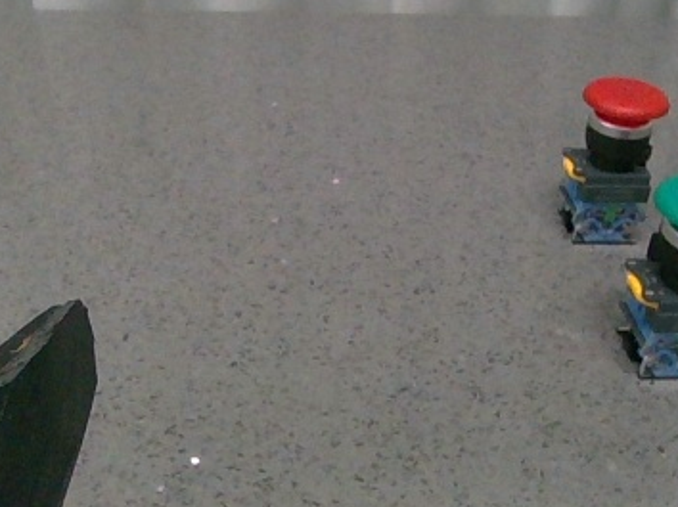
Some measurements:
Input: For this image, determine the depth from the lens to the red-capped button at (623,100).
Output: 0.346 m
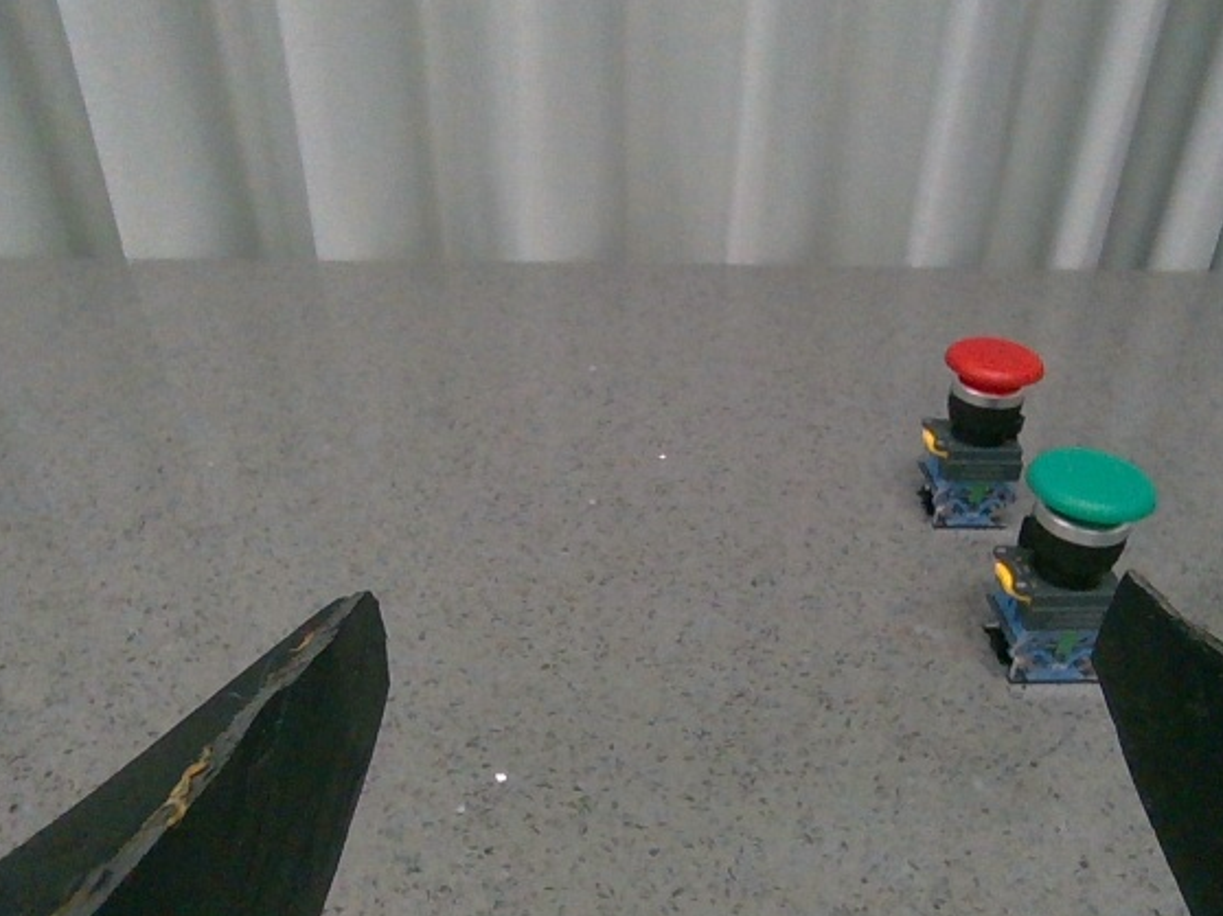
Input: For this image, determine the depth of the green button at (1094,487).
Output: 0.270 m
